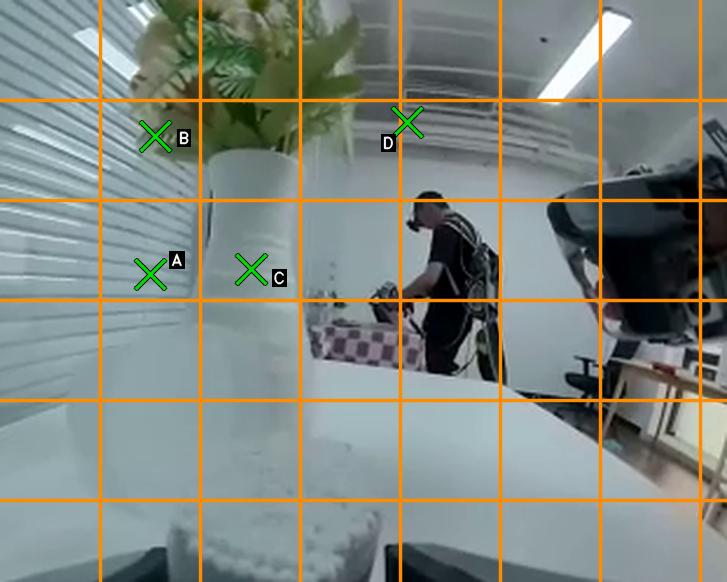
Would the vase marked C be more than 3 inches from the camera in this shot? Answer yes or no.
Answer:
yes
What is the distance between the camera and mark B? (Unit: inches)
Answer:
7.8
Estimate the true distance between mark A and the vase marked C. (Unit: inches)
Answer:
14.7
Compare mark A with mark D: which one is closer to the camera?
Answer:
mark A
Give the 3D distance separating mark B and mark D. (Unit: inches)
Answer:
154.3
